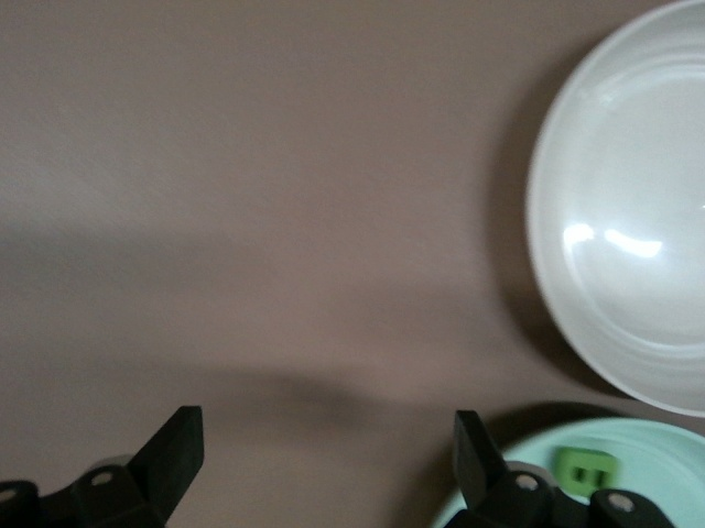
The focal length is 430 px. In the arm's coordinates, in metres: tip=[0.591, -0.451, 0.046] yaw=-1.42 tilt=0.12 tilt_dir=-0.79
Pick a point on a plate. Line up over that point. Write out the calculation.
Plate: pixel (615, 198)
Where the gripper would land: (325, 389)
Error right in the picture ≈ 0.157 m
Error up in the picture ≈ 0.095 m
Picture right, in the arm's axes = (cos(yaw), sin(yaw)) = (cos(-1.42), sin(-1.42)) = (0.150, -0.989)
Picture up, in the arm's axes = (-sin(yaw), cos(yaw)) = (0.989, 0.150)
Move = error right × picture right + error up × picture up = 0.157 × (0.150, -0.989) + 0.095 × (0.989, 0.150) = (0.118, -0.141) m
New position = tip + move = (0.591, -0.451) + (0.118, -0.141) = (0.709, -0.592) m
Distance to move = √(0.118² + (-0.141)²) = 0.184 m
Lined up already (within 0.02 m)? 0.184 ≥ 0.02, so no
